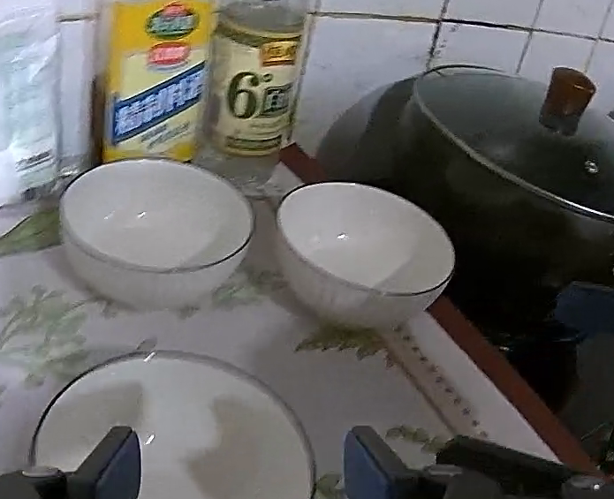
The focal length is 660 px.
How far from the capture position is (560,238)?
0.45m

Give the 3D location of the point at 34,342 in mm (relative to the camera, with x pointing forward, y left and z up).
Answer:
(362, 159, -53)

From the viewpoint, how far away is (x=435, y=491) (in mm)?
106

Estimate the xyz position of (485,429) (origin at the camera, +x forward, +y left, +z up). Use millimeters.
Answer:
(389, -112, -109)

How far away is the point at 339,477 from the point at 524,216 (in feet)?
0.75

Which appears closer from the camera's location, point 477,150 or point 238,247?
point 238,247

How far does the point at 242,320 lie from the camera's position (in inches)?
16.55

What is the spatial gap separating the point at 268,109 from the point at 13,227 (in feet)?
0.69

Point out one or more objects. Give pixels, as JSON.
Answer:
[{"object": "clear plate", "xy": [175, 472]}]

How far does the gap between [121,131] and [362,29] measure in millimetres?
259

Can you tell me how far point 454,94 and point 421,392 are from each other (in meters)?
0.25

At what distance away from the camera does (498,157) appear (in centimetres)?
45.9

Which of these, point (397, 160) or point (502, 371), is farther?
point (397, 160)

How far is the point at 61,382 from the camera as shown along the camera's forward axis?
34.5 centimetres

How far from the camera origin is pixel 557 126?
50.1 centimetres

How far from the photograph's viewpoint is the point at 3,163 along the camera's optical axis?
42.1 centimetres

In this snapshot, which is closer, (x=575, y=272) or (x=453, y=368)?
(x=453, y=368)

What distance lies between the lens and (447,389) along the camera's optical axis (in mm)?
411
